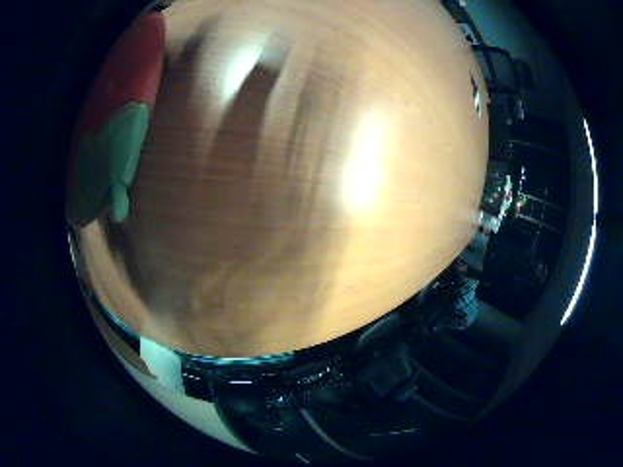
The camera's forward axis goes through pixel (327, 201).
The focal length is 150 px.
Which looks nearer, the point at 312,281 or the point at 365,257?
the point at 312,281

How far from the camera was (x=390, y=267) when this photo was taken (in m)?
0.196

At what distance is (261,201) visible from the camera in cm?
9.1

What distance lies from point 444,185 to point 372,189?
0.193 m

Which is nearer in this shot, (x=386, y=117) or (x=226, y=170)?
(x=226, y=170)

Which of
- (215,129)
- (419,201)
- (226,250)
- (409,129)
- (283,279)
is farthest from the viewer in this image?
(419,201)

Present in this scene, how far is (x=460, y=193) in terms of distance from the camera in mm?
294

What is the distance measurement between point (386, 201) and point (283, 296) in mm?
142

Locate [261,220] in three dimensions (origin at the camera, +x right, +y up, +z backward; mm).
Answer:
(-46, -15, -94)

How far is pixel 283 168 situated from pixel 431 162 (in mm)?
197

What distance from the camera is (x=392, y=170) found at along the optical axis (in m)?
0.140

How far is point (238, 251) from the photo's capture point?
0.091 m

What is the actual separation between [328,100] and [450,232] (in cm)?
45.2

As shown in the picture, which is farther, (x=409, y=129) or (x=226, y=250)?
(x=409, y=129)

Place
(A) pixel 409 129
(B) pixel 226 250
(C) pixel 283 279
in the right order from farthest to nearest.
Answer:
(A) pixel 409 129 > (C) pixel 283 279 > (B) pixel 226 250

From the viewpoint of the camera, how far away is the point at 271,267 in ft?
0.349

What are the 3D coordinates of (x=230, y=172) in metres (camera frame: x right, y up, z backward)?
(-0.059, 0.017, -0.077)

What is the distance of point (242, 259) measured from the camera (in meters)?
0.093

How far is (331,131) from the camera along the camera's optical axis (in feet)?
0.328

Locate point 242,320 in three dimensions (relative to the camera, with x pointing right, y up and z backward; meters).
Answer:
(-0.088, -0.123, -0.105)

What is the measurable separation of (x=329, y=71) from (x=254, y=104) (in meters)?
0.061

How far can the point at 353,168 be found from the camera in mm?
117

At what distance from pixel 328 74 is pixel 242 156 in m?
0.084
